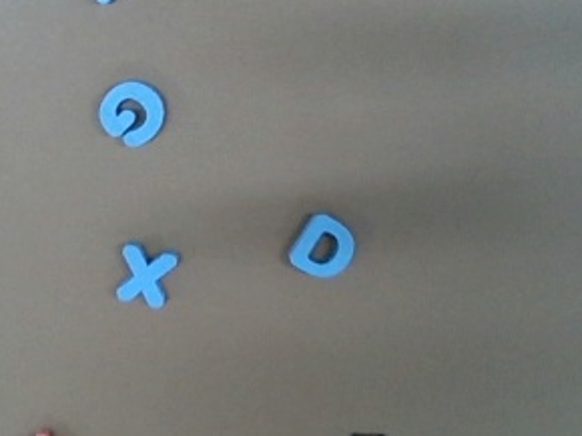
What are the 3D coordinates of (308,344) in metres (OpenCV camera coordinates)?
(0.008, 0.069, 0.440)

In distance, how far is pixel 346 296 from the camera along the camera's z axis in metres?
0.435

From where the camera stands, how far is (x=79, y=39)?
37.8 cm

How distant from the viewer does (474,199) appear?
1.410 ft

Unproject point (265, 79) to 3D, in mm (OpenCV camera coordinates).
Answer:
(-13, -71, 397)

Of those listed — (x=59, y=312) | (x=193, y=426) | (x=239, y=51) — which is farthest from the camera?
(x=193, y=426)

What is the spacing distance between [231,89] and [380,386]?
0.613 ft

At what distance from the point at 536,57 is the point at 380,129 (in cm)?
8.6

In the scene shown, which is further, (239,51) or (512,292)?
(512,292)

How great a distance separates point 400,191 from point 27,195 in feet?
0.646

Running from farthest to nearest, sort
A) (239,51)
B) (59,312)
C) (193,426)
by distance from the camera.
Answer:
(193,426), (59,312), (239,51)

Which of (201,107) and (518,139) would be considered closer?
(201,107)

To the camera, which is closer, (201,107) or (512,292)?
(201,107)

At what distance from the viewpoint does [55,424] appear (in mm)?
434

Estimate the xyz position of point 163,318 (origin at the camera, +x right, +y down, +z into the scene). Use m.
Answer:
(-0.070, 0.055, 0.425)

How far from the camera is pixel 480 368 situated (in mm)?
458

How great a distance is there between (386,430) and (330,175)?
15.3 cm

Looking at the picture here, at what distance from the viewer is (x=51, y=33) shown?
37.6 cm

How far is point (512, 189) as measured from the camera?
16.98 inches

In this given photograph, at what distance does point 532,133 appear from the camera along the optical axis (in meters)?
0.424

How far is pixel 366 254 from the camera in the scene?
0.430m

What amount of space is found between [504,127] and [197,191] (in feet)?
0.532

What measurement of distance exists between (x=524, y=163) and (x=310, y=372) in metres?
0.160
